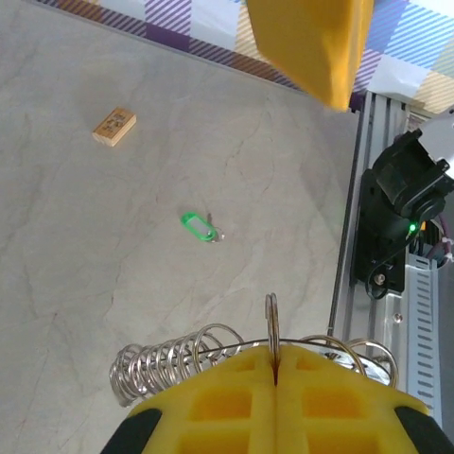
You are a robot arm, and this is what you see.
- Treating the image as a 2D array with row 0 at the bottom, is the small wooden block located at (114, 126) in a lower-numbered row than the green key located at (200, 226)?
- no
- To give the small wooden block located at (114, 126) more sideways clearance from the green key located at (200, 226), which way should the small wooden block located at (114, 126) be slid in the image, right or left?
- left
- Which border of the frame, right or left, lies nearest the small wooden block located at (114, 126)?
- left
